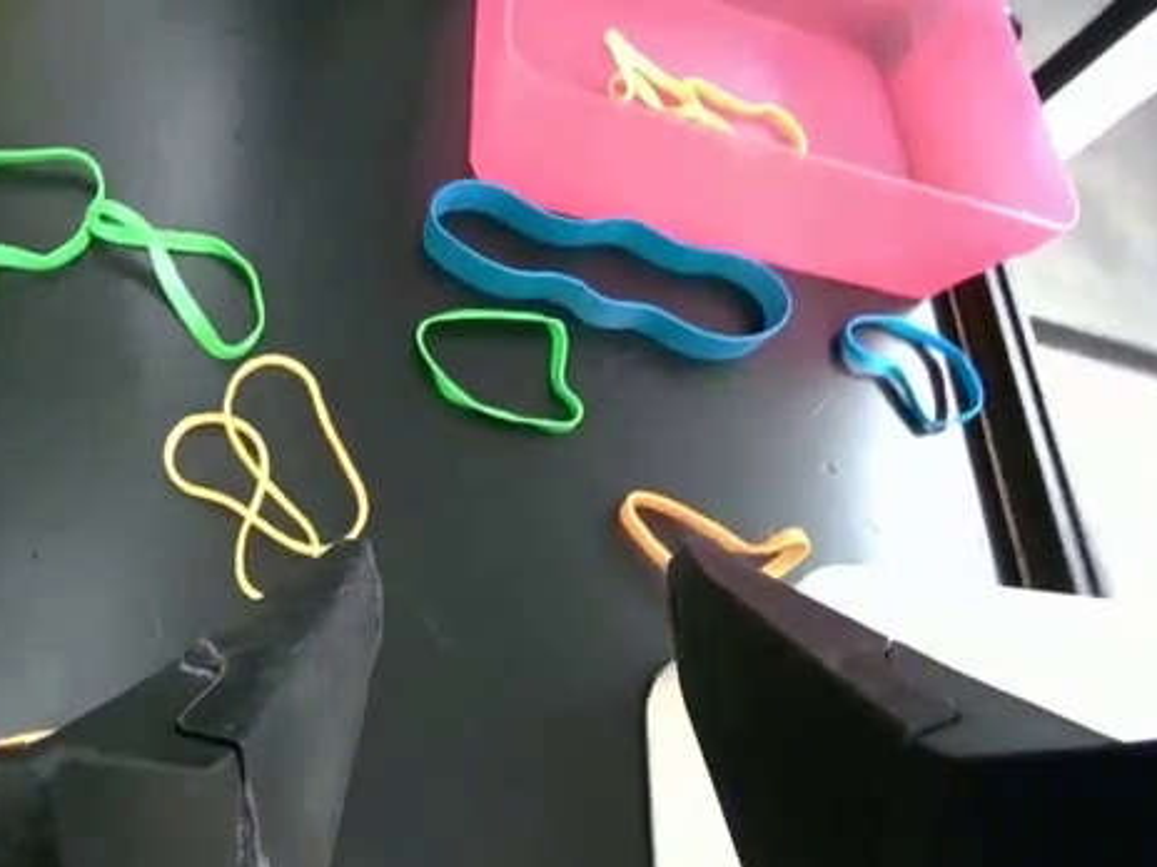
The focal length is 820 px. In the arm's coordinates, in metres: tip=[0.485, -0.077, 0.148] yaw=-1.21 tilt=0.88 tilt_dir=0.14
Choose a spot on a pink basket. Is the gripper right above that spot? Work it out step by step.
Pink basket: at (926, 195)
Going straight down, the gripper lands at: (363, 740)
Gap right in the image ≈ 0.198 m
Gap up in the image ≈ 0.202 m
Image right, in the arm's axes = (cos(yaw), sin(yaw)) = (cos(-1.21), sin(-1.21)) = (0.353, -0.936)
Image up, in the arm's axes = (-sin(yaw), cos(yaw)) = (0.936, 0.353)
Move = gap right * image right + gap up * image up = 0.198 * (0.353, -0.936) + 0.202 * (0.936, 0.353) = (0.259, -0.114) m
New position = tip + move = (0.485, -0.077) + (0.259, -0.114) = (0.744, -0.191) m
Length of the move = sqrt(0.259^2 + (-0.114)^2) = 0.283 m
Lined up (within 0.02 m)? 0.283 >= 0.02, so no
